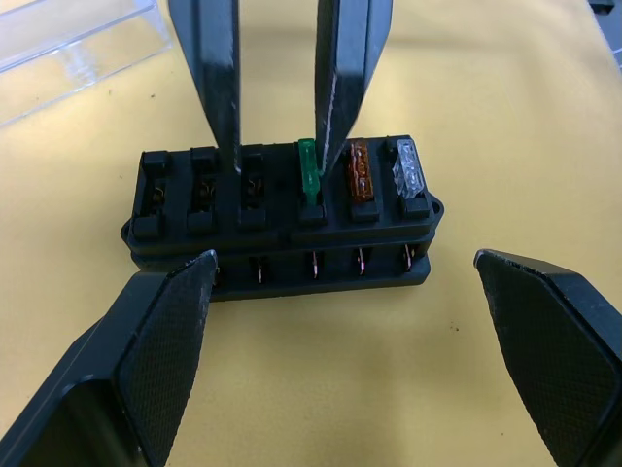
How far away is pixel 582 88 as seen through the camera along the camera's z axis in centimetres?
18.1

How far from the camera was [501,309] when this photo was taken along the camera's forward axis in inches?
3.49

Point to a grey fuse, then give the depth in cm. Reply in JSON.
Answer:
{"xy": [409, 174], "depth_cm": 11.4}

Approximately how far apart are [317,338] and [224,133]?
7.0cm

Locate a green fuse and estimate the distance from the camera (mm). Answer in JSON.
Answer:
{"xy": [310, 174], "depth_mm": 113}

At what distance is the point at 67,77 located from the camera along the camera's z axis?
189 mm

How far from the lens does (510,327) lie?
0.277 feet

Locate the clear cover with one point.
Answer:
(69, 44)

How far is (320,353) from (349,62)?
86 millimetres

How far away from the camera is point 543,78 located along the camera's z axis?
184 millimetres

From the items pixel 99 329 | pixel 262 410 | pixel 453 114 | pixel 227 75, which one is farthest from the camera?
pixel 453 114

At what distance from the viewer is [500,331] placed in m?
0.089

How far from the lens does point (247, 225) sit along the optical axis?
0.359ft

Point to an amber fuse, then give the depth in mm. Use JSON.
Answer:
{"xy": [360, 174], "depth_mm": 113}

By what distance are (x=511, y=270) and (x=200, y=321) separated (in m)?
0.072

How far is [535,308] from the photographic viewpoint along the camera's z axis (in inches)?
2.95

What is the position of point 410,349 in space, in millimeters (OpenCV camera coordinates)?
(32, 39, 121)

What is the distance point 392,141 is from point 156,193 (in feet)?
0.253

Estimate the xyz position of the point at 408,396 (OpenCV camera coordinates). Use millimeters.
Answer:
(29, 51, 114)

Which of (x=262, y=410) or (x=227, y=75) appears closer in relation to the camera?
(x=227, y=75)

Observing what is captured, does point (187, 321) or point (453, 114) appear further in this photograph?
point (453, 114)
